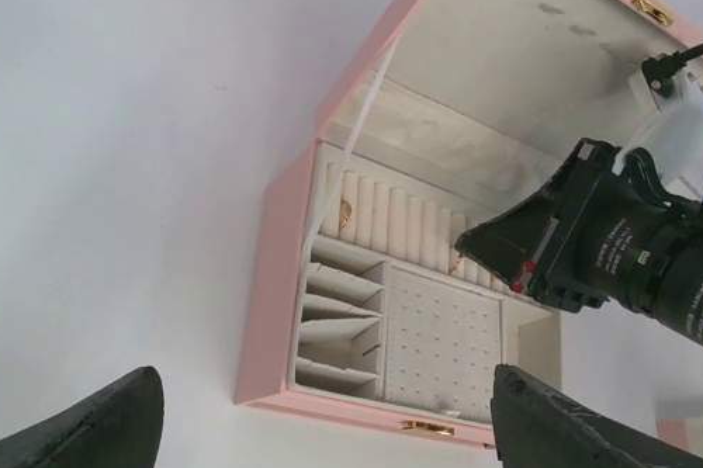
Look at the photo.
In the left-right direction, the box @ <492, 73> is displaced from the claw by 10.2 centimetres right.
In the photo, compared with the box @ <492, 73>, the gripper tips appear lower.
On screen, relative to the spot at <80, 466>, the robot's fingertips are higher.
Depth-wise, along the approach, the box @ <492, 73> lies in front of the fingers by 26.9 centimetres.
